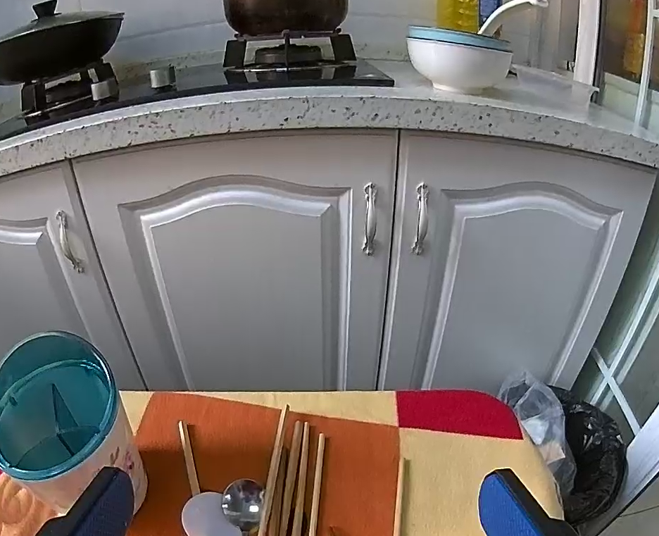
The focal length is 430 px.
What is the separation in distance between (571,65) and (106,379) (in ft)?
3.710

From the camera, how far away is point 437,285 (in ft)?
2.171

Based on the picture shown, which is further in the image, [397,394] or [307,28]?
[307,28]

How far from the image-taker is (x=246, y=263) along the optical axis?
626 mm

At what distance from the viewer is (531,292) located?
2.210 feet

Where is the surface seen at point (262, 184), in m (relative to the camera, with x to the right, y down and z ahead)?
(-0.087, -0.112, 0.563)

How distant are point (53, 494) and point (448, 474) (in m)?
0.330

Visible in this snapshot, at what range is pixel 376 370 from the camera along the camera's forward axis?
0.756 m

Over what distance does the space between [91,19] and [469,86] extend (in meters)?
0.632

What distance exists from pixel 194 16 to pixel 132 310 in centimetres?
73.0

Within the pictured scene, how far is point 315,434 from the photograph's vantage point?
38.7 centimetres

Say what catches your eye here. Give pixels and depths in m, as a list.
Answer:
- metal spoon (244, 503): 0.307 m
- wok (49, 44): 0.569 m
- black bin bag (577, 445): 0.688 m

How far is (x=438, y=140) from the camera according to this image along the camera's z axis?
53.6cm

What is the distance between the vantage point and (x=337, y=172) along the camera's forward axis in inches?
21.97

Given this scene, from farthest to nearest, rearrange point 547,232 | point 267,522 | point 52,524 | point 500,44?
point 547,232
point 500,44
point 267,522
point 52,524

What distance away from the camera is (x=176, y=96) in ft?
1.772

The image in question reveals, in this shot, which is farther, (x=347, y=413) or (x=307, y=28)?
(x=307, y=28)

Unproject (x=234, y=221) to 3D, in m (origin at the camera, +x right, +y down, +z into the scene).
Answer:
(-0.130, -0.066, 0.588)
